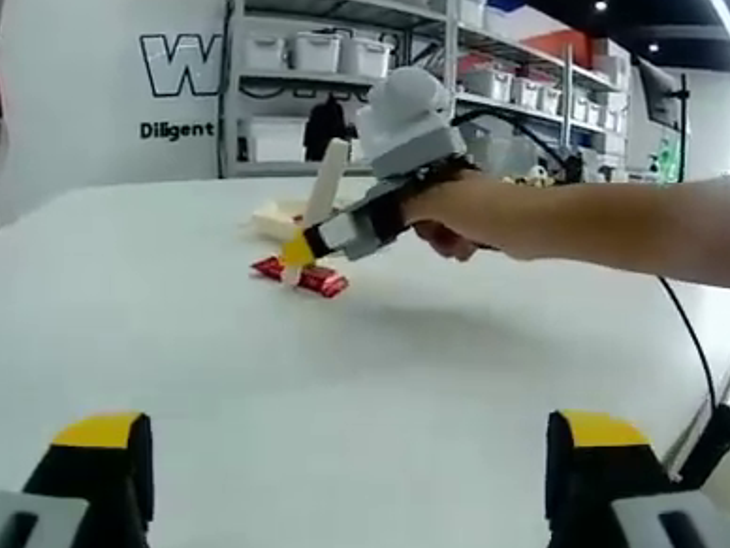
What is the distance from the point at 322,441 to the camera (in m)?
0.204

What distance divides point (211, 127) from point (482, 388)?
2618mm

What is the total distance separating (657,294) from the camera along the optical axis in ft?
1.371

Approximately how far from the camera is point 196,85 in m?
2.241

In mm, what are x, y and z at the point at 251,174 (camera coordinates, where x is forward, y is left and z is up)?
(2277, 686, 597)

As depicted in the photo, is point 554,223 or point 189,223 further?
point 189,223

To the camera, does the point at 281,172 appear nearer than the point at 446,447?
No

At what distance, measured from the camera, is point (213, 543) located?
0.132 meters

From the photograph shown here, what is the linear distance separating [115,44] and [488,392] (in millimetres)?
2780

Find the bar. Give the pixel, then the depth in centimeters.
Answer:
(303, 279), 39.7 centimeters

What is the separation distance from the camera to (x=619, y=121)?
12.439ft

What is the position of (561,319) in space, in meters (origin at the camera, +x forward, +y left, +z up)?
(0.359, -0.195, -0.047)

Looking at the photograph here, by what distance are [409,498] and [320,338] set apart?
0.166 metres

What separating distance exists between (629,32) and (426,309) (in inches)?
206.22

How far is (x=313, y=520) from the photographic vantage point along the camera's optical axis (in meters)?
0.152

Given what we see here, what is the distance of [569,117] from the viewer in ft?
10.103

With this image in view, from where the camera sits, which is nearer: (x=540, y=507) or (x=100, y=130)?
(x=540, y=507)

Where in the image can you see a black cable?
(698, 351)

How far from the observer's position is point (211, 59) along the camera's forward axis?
2.230m
